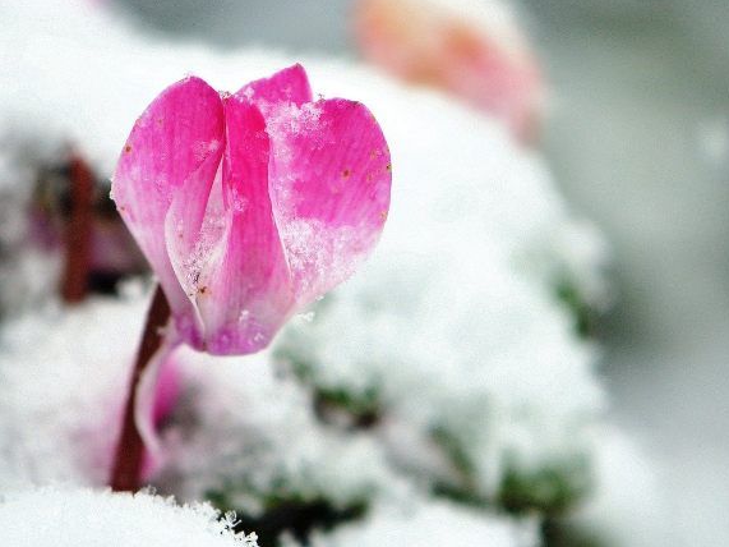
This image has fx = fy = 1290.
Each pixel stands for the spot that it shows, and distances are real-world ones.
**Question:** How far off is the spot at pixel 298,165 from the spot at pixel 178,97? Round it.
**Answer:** The distance is about 0.01 m.

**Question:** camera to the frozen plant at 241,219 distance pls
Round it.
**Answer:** About 0.11 m.

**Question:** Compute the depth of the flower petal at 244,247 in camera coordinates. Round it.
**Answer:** Its depth is about 0.11 m.

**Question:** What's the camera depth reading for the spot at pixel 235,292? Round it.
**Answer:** Roughly 0.11 m from the viewpoint.

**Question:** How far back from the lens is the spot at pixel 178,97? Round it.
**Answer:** Maybe 0.11 m.

